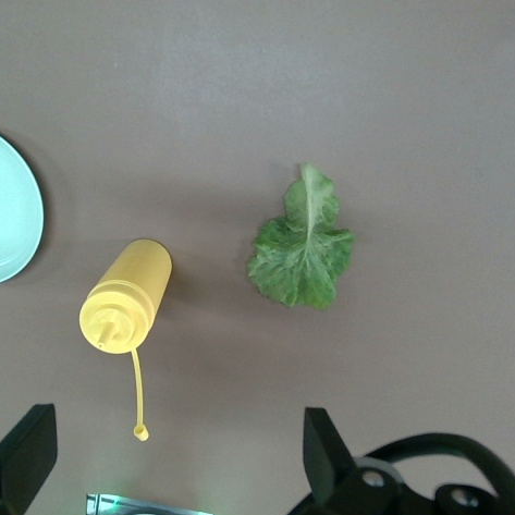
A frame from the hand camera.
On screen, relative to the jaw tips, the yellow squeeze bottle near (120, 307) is higher.
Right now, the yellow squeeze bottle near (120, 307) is 209 mm from the gripper tips.
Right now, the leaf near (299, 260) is 352 mm from the gripper tips.
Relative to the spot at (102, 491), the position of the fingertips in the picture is higher.
